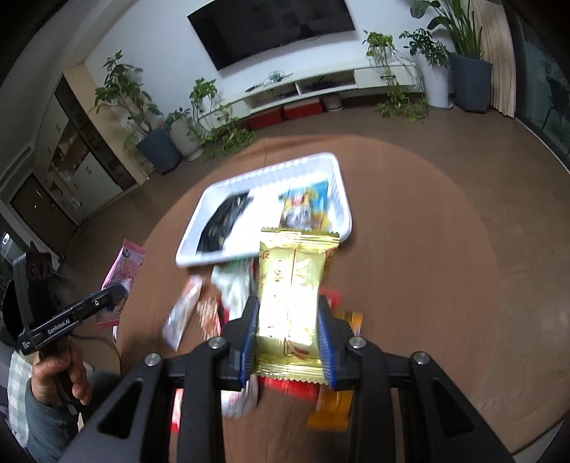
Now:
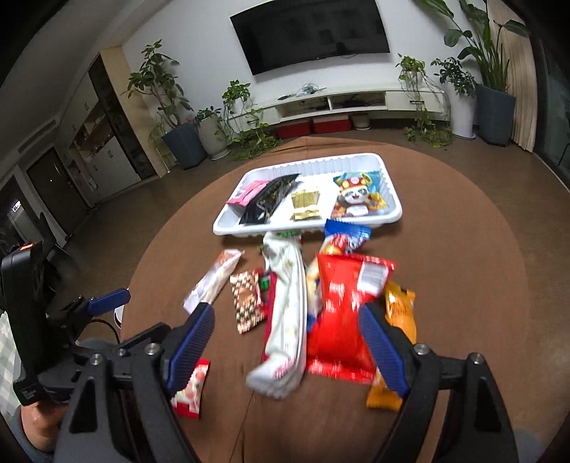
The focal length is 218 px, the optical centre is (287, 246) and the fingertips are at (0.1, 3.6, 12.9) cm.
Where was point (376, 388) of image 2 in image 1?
[318, 413]
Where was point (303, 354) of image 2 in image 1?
[254, 379]
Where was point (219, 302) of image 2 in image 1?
[189, 329]
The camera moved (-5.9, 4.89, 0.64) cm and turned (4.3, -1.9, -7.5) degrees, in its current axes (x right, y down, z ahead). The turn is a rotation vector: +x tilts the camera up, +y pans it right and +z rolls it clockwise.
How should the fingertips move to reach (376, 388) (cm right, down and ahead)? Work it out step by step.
In image 1: (318, 413)
Lens distortion: too large to triangulate
Depth by eye ≈ 13.2 cm
Right of the camera ≈ 6.8 cm
Down from the camera ≈ 11.0 cm
From the fingertips = (right, down, depth) − fingertips = (6.8, 11.0, 13.2) − (0.1, 3.6, 12.9) = (6.7, 7.4, 0.3) cm
Between the fingers? no
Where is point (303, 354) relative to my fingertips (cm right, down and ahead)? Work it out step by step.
In image 1: (254, 379)
Lens distortion: too large to triangulate
Depth by eye ≈ 16.8 cm
Right of the camera ≈ 1.4 cm
Down from the camera ≈ 9.2 cm
From the fingertips = (right, down, depth) − fingertips = (1.4, 9.2, 16.8) − (0.1, 3.6, 12.9) = (1.3, 5.6, 3.9) cm
Between the fingers? no
